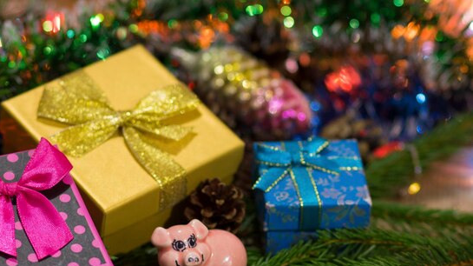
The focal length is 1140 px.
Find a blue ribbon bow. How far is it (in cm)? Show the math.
Pixel: (301, 173)
Opposite edges: (256, 154), (359, 169)
Apparent span = √((359 − 256)² + (169 − 154)²) = 104 px
Physical span ≈ 4.6 cm
Depth = focal length × physical span ÷ apparent span = 1140 × 4.6 ÷ 104 = 50.4 cm
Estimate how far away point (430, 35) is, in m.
0.559
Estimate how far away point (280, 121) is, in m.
0.545
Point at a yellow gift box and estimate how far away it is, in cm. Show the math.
Pixel: (115, 161)
Opposite edges: (3, 109), (230, 180)
Apparent span = √((230 − 3)² + (180 − 109)²) = 238 px
Physical span ≈ 10.3 cm
Depth = focal length × physical span ÷ apparent span = 1140 × 10.3 ÷ 238 = 49.3 cm
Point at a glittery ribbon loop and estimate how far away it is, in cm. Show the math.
Pixel: (131, 123)
Opposite edges: (42, 94), (185, 172)
Apparent span = √((185 − 42)² + (172 − 94)²) = 163 px
Physical span ≈ 7.1 cm
Depth = focal length × physical span ÷ apparent span = 1140 × 7.1 ÷ 163 = 49.7 cm
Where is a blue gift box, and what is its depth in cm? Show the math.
Pixel: (309, 189)
Opposite edges: (256, 201), (364, 176)
Apparent span = √((364 − 256)² + (201 − 176)²) = 111 px
Physical span ≈ 4.8 cm
Depth = focal length × physical span ÷ apparent span = 1140 × 4.8 ÷ 111 = 49.3 cm
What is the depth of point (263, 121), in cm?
54.6
